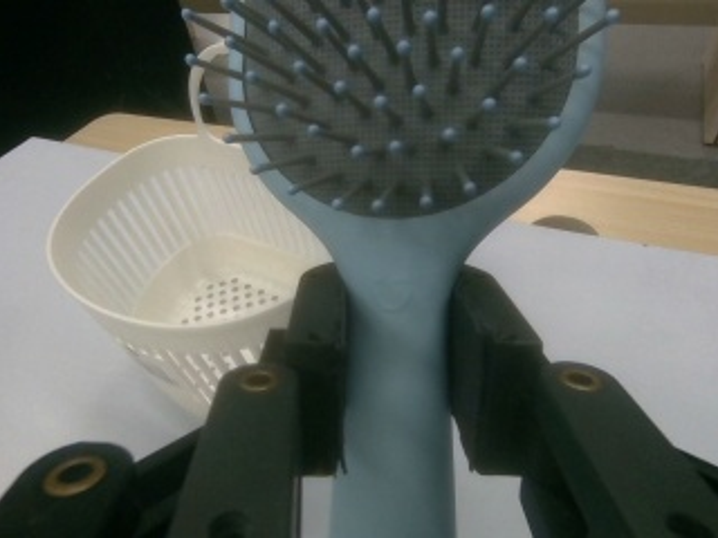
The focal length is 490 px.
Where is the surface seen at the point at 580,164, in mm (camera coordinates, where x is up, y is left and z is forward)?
(309, -652, 1448)

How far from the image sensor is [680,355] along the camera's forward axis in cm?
25.6

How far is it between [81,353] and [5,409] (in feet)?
0.165

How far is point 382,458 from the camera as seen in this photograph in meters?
0.088

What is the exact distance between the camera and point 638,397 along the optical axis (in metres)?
0.243

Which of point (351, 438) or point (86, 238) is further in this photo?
point (86, 238)

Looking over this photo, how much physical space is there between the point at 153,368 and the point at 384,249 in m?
0.166

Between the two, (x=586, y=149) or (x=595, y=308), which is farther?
(x=586, y=149)

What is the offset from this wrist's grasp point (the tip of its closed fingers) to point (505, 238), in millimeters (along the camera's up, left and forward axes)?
(27, -92, 219)

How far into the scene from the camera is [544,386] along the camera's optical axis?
0.069 m

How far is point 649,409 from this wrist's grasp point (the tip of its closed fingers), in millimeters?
194

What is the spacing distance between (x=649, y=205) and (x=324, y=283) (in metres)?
0.359

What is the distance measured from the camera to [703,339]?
26.1 centimetres

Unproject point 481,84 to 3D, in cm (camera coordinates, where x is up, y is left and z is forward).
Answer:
(3.0, -2.0, 8.0)

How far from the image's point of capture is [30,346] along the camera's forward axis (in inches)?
12.52

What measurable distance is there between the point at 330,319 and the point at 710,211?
382mm

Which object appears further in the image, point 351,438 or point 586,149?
point 586,149

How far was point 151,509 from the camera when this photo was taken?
2.44 inches

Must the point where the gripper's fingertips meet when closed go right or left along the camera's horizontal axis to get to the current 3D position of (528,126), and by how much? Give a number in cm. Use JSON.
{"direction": "right", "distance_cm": 2.1}

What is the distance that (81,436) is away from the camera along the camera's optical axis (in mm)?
267

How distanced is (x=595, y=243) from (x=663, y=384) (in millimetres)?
104

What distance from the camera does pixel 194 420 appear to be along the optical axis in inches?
10.40

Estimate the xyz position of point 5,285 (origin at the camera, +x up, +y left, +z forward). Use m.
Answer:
(-0.013, 0.269, 0.363)

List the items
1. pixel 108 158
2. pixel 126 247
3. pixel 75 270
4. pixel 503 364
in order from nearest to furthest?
pixel 503 364 < pixel 75 270 < pixel 126 247 < pixel 108 158

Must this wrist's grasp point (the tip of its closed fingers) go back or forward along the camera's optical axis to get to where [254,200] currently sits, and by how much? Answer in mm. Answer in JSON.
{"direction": "forward", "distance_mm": 179}

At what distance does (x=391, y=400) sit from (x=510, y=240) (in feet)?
0.863

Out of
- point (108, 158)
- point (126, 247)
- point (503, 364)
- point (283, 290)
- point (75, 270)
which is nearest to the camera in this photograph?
point (503, 364)
